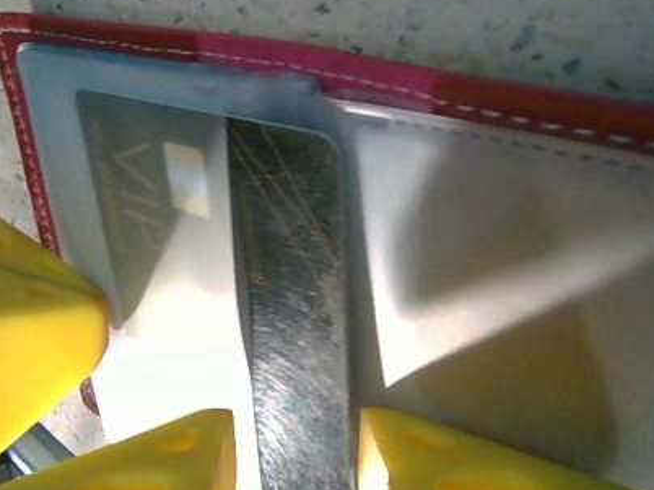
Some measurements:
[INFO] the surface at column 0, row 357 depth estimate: 4.1 inches
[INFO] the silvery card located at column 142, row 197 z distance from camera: 4.1 inches
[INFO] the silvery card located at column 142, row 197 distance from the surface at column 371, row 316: 1.7 inches
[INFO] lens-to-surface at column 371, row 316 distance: 3.3 inches
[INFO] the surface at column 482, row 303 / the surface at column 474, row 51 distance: 1.1 inches
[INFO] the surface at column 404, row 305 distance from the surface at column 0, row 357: 2.7 inches
